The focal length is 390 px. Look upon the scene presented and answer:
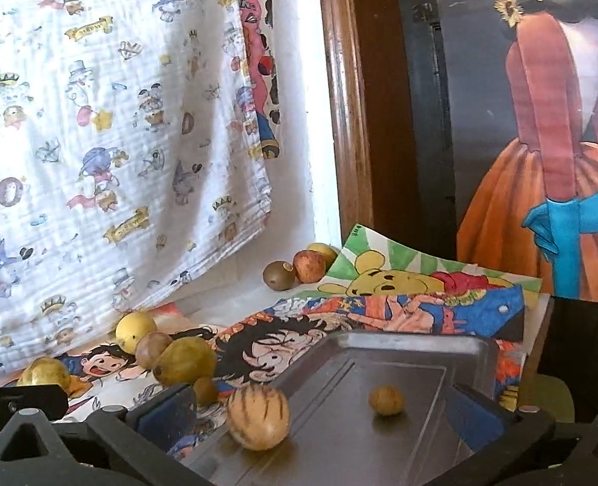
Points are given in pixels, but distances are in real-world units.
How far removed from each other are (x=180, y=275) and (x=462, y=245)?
617mm

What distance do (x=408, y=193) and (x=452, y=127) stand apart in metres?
0.18

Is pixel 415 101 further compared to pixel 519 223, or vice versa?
pixel 415 101

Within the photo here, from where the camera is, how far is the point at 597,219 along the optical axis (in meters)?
0.62

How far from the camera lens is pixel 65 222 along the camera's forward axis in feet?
1.34

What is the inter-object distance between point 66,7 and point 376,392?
1.930 feet

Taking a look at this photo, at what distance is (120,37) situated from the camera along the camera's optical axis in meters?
0.44

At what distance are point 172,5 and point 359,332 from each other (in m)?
0.53

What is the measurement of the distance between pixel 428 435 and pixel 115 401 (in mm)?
296

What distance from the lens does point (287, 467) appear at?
24.4 centimetres

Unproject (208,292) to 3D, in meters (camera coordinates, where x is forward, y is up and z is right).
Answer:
(0.617, -0.078, -0.148)

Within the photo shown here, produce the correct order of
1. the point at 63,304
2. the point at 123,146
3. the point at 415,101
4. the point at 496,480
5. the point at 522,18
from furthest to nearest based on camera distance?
the point at 415,101, the point at 522,18, the point at 123,146, the point at 63,304, the point at 496,480

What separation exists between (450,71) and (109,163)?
0.71 metres

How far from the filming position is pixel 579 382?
68.3 cm

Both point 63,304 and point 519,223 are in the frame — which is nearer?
point 63,304

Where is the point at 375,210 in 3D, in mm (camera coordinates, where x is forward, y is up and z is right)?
(733, 64, 145)

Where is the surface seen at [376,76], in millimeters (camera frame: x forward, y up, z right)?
(728, 342, 151)

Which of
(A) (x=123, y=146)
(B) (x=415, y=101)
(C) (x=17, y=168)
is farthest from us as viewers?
(B) (x=415, y=101)

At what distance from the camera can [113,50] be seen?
0.43 meters

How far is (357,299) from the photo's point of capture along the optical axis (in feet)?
1.71

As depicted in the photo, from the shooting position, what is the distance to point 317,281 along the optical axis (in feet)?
2.27

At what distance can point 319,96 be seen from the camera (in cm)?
74.0

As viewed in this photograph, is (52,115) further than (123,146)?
No
